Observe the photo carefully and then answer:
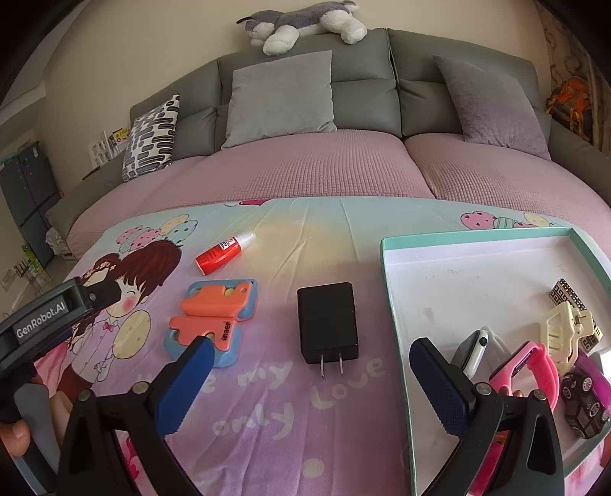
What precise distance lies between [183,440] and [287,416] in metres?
0.084

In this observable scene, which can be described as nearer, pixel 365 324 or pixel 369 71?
pixel 365 324

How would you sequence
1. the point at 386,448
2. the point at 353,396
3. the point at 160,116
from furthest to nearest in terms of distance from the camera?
1. the point at 160,116
2. the point at 353,396
3. the point at 386,448

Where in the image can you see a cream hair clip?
(564, 336)

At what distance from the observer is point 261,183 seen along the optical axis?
423 mm

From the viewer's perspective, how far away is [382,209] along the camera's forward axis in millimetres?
283

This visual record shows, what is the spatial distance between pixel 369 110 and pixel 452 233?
2.413ft

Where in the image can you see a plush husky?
[301, 23]

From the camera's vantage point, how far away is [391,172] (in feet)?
1.312

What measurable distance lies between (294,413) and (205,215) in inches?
12.75

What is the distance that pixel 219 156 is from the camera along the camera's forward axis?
0.657 meters

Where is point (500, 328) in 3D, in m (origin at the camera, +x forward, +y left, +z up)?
(0.139, -0.153, -0.047)

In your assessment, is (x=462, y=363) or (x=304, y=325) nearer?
(x=462, y=363)

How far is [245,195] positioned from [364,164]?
0.790 ft

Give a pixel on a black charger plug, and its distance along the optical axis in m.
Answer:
(328, 322), 0.154 m

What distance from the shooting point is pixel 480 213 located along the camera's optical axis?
250 mm

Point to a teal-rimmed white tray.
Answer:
(393,305)

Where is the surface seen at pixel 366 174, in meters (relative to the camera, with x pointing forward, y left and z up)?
(0.394, -0.103, 0.172)

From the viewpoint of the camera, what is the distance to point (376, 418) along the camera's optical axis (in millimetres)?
123

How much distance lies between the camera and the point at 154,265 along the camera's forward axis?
270 mm

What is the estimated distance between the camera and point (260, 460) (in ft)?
0.367

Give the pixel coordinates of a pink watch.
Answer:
(530, 363)

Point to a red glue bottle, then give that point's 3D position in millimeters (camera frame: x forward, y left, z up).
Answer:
(223, 253), at (246, 94, 18)
